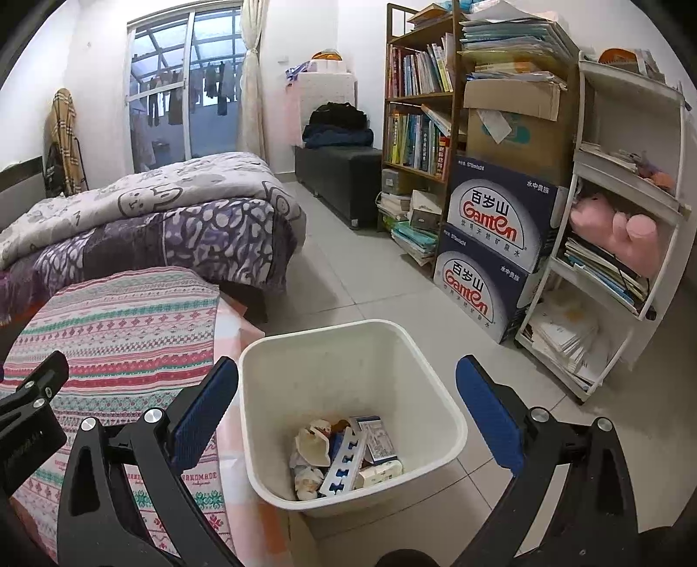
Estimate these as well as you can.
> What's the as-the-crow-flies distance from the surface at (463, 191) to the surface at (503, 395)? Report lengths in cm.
79.0 centimeters
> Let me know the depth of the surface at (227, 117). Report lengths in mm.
2006 millimeters
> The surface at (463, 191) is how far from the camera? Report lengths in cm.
73.1 centimeters
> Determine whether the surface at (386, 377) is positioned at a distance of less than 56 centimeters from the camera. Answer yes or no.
yes
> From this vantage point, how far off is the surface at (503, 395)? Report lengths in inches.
2.9 inches
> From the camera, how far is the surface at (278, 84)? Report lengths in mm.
1899 millimeters
